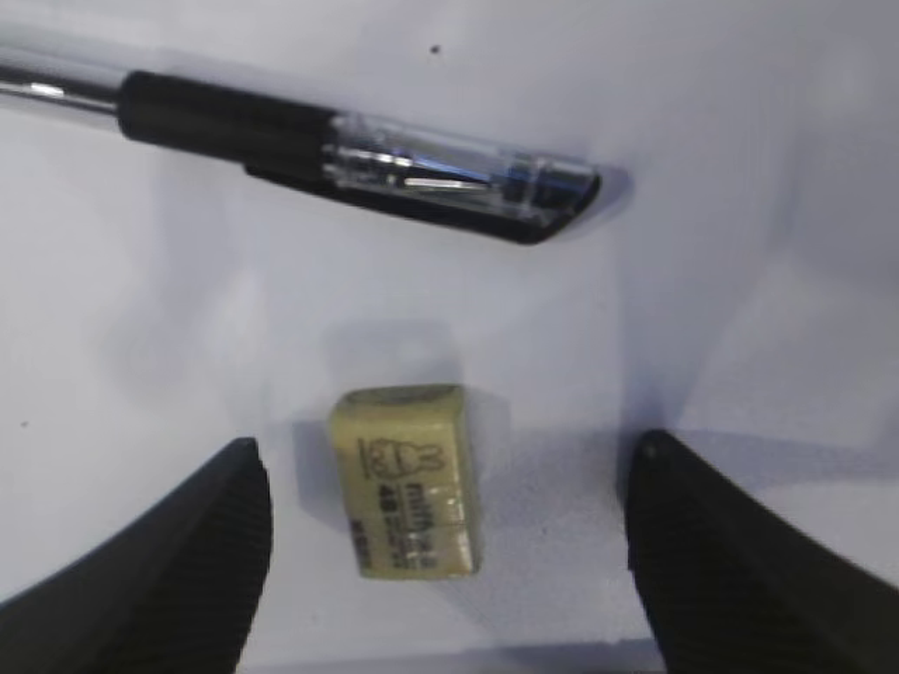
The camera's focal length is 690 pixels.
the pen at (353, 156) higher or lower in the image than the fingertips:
higher
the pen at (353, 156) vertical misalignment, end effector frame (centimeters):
up by 5.3
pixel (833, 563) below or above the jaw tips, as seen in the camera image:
below
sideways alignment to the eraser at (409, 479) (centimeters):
left by 0.6
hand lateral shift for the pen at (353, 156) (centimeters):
left by 1.3
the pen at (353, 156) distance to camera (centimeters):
9.7
